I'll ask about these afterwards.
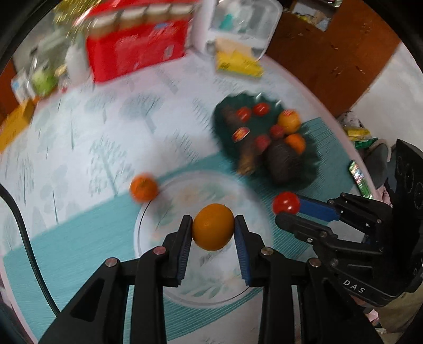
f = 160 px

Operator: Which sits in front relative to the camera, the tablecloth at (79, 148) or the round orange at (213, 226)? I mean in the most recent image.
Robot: Comparing the tablecloth at (79, 148) with the round orange at (213, 226), the nearer to the camera is the round orange.
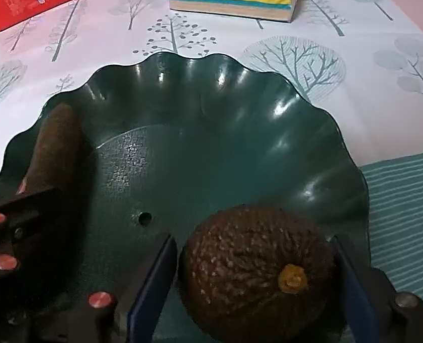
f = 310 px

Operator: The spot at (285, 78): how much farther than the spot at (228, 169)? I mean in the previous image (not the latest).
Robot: The spot at (285, 78) sits deeper in the scene than the spot at (228, 169), by 21 centimetres.
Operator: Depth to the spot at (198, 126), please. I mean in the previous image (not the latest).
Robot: In camera coordinates, the spot at (198, 126) has a depth of 29 centimetres.
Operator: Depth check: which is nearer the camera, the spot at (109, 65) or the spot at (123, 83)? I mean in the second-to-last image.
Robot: Looking at the spot at (109, 65) and the spot at (123, 83), the camera sits closer to the spot at (109, 65).
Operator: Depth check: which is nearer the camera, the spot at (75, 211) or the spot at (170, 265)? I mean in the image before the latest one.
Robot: Looking at the spot at (75, 211) and the spot at (170, 265), what sits nearer the lens is the spot at (170, 265).
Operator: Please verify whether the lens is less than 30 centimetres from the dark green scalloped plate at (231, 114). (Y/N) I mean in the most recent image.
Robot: Y
